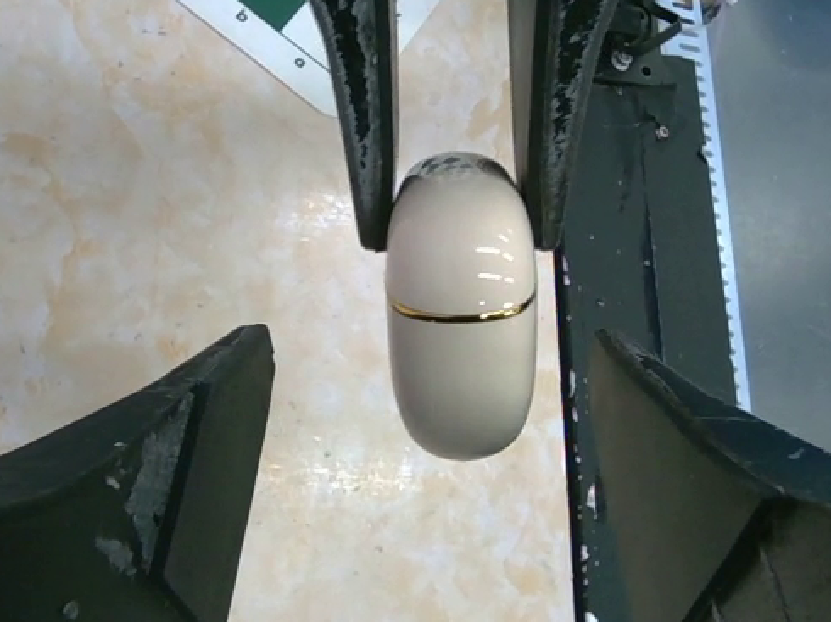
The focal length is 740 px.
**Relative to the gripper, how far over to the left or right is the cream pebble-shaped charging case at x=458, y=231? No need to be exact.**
5 millimetres right

